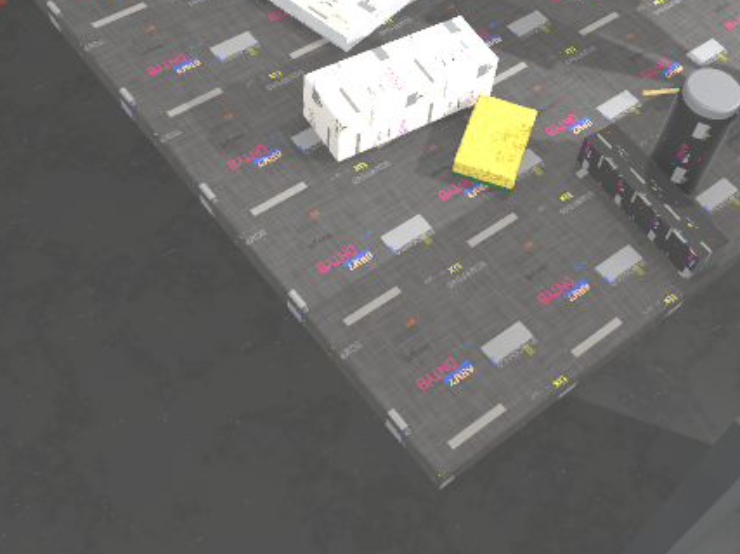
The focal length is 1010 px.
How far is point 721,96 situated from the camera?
969 millimetres

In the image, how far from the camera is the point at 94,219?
6.972ft

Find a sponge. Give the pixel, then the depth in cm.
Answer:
(494, 142), 107.2 cm

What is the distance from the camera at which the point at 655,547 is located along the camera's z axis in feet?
2.009

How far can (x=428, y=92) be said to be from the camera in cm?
106.8

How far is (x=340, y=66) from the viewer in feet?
3.496

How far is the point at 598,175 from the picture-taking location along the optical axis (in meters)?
1.076

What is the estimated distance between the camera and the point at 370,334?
97.0 centimetres
